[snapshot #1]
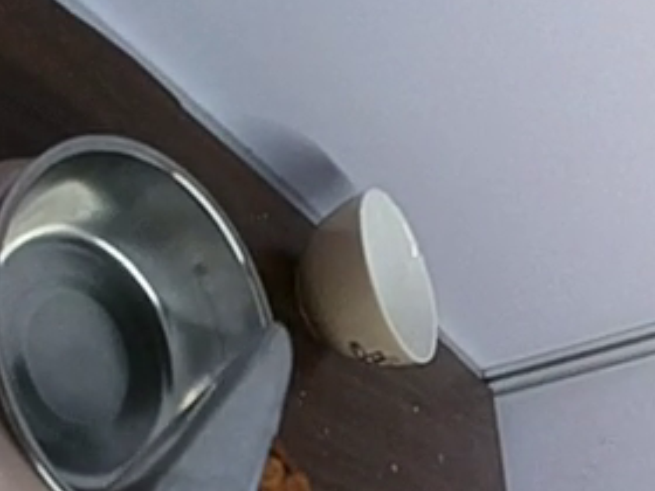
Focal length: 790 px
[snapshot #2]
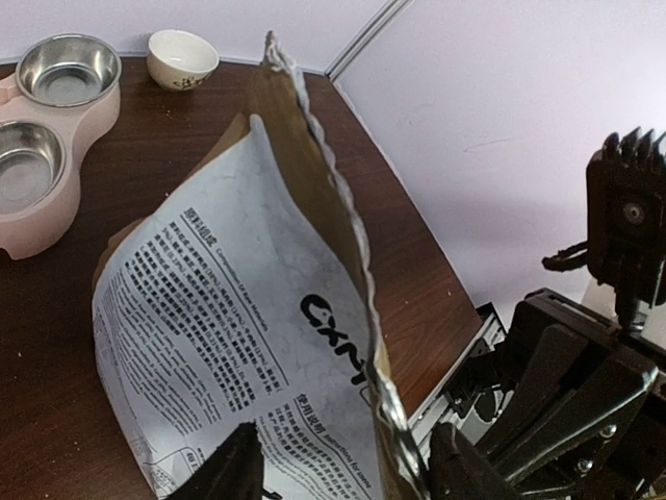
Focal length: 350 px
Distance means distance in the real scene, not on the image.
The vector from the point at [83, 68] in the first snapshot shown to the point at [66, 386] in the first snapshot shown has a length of 0.180 m.
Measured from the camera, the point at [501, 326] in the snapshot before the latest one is 0.843 m away.
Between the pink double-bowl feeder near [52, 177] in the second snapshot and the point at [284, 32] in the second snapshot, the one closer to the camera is the pink double-bowl feeder near [52, 177] in the second snapshot.
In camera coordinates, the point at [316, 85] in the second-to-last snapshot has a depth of 0.504 m.
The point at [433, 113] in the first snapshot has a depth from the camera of 0.540 m.
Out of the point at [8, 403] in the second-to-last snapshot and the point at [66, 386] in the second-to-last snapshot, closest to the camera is the point at [8, 403] in the second-to-last snapshot.
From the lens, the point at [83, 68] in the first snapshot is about 0.374 m away.
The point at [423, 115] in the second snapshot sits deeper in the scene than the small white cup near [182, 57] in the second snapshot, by 0.280 m.
